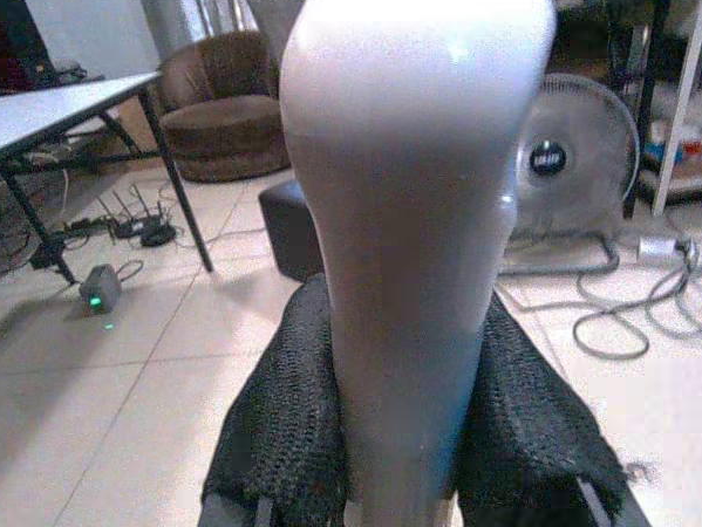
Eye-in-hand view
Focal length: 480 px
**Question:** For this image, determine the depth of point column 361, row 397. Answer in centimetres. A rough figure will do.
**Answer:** Its depth is about 6 cm.

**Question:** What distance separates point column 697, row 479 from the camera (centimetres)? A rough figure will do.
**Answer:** It's about 75 cm away.

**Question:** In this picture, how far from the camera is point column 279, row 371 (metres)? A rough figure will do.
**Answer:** Its depth is about 0.06 m.

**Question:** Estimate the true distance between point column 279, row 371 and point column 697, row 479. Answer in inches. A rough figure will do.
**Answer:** Looks like 37 in.

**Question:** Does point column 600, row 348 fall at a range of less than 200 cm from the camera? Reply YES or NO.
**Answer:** YES.

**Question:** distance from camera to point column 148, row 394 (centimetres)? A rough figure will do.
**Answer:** It's roughly 109 cm from the lens.

